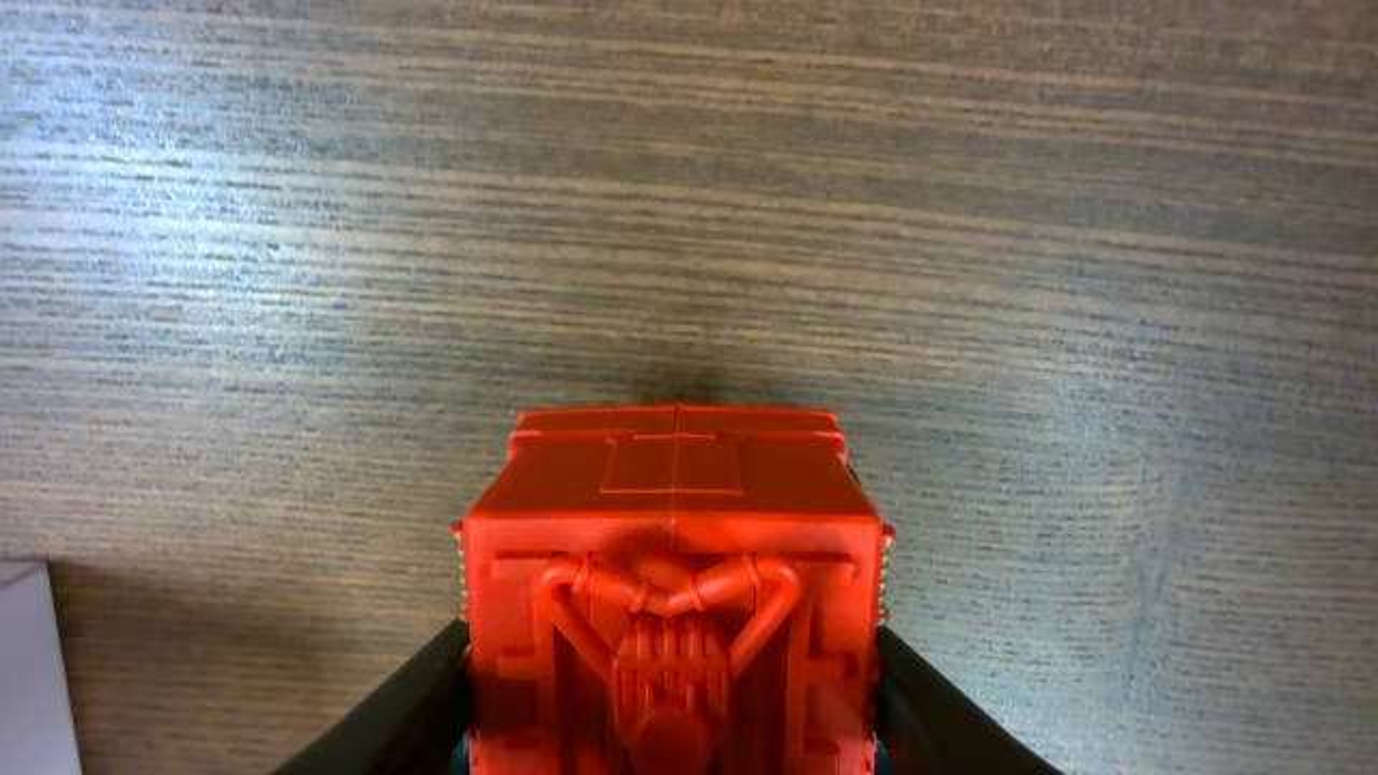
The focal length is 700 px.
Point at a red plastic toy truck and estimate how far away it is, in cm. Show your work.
Location: (672, 537)
Edges: (468, 589), (881, 589)
Size in pixels = 881 - 468 = 413 px
Physical size ~ 4.3 cm
Depth = focal length * physical size / size in pixels = 700 * 4.3 / 413 = 7.3 cm
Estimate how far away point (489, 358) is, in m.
0.14
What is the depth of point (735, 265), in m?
0.13
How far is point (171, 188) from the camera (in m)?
0.13
